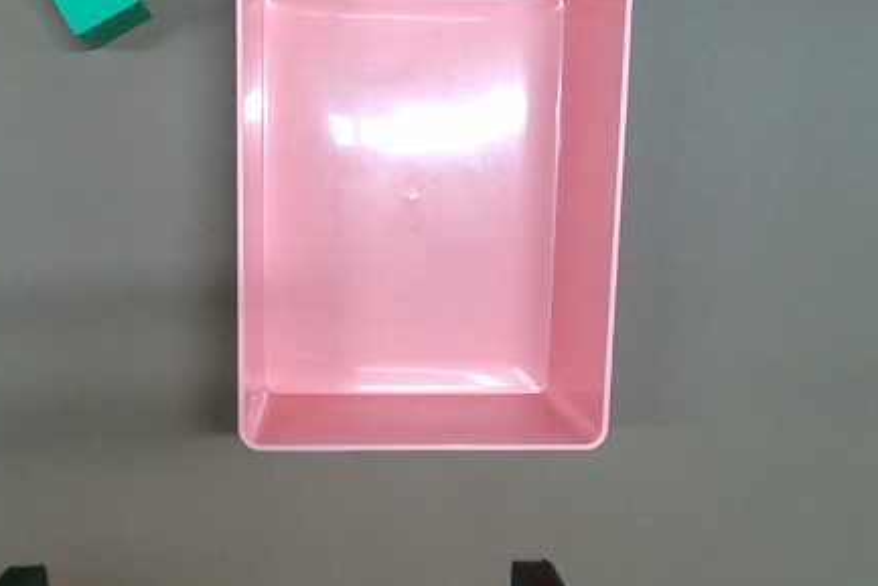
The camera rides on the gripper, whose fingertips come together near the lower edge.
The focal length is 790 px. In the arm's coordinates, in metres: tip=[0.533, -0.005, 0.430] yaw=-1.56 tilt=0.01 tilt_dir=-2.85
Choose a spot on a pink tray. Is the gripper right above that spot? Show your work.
Pink tray: pixel (250, 205)
Where the gripper would land: (311, 296)
Error right in the picture ≈ -0.038 m
Error up in the picture ≈ 0.069 m
Picture right, in the arm's axes = (cos(yaw), sin(yaw)) = (cos(-1.56), sin(-1.56)) = (0.011, -1.000)
Picture up, in the arm's axes = (-sin(yaw), cos(yaw)) = (1.000, 0.011)
Move = error right × picture right + error up × picture up = -0.038 × (0.011, -1.000) + 0.069 × (1.000, 0.011) = (0.069, 0.039) m
Target = tip + move = (0.533, -0.005) + (0.069, 0.039) = (0.602, 0.034) m
Length of the move = √(0.069² + 0.039²) = 0.079 m
Lined up (within 0.02 m)? 0.079 ≥ 0.02, so no
